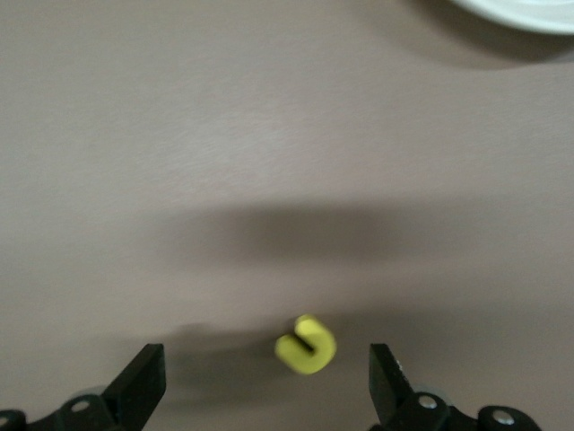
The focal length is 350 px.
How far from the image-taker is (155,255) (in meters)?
0.169

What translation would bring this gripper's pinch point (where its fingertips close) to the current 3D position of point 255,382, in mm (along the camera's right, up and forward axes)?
(-7, -21, 13)

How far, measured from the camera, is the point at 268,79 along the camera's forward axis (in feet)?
0.535

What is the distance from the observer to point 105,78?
16.1 centimetres

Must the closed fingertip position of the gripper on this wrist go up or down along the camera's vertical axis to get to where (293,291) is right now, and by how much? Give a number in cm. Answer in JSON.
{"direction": "up", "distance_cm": 2.7}

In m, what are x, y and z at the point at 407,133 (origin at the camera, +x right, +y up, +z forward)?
(0.057, 0.042, 0.167)

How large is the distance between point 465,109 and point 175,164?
0.466 feet

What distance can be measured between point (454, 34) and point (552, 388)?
0.187 m

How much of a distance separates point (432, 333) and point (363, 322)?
0.120 ft

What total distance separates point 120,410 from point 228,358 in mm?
67

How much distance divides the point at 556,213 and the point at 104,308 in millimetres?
231

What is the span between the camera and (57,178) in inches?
6.47

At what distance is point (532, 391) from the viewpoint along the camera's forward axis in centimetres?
18.2

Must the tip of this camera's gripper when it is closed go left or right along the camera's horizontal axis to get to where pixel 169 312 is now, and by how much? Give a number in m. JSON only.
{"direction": "left", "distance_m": 0.050}

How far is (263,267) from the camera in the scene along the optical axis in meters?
0.172

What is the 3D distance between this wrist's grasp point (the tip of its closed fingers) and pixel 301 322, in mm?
21

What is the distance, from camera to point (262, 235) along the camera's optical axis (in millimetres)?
170

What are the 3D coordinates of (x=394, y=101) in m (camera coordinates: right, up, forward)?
(0.050, 0.056, 0.166)

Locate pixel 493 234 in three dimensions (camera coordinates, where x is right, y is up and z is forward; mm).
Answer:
(102, -8, 173)

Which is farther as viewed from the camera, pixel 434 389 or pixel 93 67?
pixel 434 389

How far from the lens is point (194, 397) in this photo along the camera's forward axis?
177 mm

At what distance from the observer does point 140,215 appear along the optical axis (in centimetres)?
16.7

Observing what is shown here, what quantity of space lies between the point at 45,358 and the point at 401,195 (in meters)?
0.195
